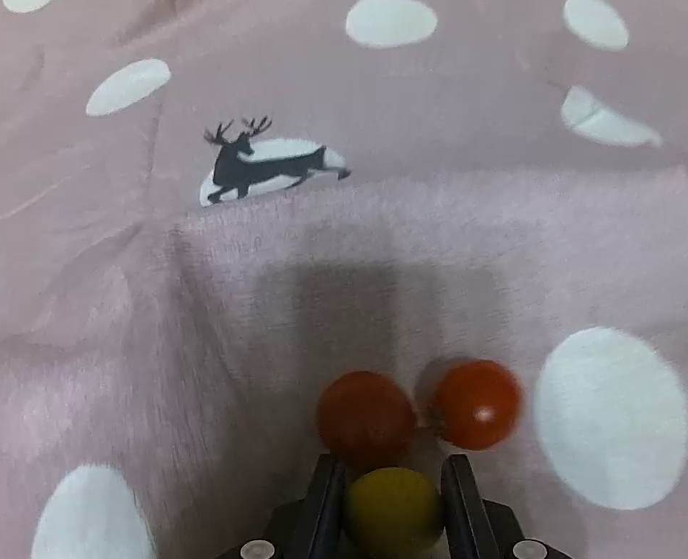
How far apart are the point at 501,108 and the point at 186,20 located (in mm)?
262

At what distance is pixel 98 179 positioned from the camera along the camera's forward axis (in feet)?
0.731

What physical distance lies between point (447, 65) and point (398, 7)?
0.084 m

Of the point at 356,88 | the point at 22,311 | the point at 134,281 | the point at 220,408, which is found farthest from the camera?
the point at 356,88

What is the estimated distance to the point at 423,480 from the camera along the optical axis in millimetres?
101

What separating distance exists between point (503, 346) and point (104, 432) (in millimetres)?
139

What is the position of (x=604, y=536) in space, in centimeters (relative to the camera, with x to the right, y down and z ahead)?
(8.5, 8.2, 10.9)

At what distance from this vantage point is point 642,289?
0.519ft

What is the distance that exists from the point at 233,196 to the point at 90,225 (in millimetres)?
79

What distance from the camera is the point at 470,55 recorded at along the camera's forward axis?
281mm

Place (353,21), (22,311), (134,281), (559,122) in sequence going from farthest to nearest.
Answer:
(353,21) > (559,122) > (22,311) > (134,281)

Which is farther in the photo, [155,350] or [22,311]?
[22,311]

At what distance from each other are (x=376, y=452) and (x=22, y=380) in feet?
0.464

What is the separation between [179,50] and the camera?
308 millimetres

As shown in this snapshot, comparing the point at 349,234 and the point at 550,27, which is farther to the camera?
the point at 550,27

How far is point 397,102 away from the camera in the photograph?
248 mm

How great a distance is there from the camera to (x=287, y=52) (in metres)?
0.293

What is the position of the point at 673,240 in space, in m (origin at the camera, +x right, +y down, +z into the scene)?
(0.149, -0.025, 0.163)

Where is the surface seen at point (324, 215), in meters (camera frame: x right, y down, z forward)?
(-0.007, -0.023, 0.159)

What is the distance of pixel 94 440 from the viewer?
12.0 cm

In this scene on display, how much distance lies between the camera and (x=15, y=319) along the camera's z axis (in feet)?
0.545

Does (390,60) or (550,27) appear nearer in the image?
(390,60)

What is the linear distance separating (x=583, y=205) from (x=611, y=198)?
0.016 meters
